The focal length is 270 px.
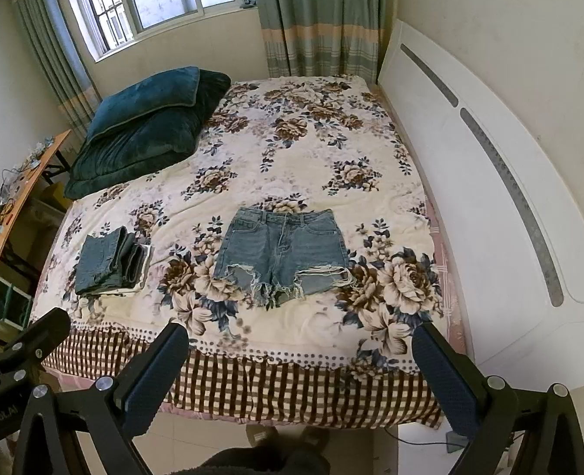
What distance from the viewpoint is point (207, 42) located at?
1.48 metres

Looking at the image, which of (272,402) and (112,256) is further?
(112,256)

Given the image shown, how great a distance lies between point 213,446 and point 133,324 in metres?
0.70

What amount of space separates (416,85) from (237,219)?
3.411 feet

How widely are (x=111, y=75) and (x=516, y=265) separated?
108.91 inches

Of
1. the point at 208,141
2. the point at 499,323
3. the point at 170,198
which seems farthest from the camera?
the point at 208,141

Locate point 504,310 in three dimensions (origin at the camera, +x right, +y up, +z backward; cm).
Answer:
(56.5, -18.9, -52.4)

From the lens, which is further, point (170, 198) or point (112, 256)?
point (170, 198)

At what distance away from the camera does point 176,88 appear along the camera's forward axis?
112.5cm

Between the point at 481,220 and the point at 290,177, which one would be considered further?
the point at 290,177

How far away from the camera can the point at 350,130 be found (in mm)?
1166

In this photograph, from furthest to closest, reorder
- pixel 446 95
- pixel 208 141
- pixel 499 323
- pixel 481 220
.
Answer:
pixel 208 141, pixel 446 95, pixel 481 220, pixel 499 323

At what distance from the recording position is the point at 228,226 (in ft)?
3.06

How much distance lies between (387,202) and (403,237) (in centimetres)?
15.3

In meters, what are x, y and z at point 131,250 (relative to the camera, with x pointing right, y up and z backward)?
(-0.570, -0.042, -0.825)

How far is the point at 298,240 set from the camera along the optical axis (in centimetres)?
86.6

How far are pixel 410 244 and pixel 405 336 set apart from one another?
30.8cm

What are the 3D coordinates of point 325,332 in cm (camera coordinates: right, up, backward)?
(9.1, -25.8, -69.4)

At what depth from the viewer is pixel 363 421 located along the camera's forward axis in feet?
1.83

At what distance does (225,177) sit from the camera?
1.08 metres

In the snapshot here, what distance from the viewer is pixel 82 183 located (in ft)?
3.81

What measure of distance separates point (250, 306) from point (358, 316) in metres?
0.31

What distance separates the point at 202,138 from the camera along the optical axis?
1.25 m
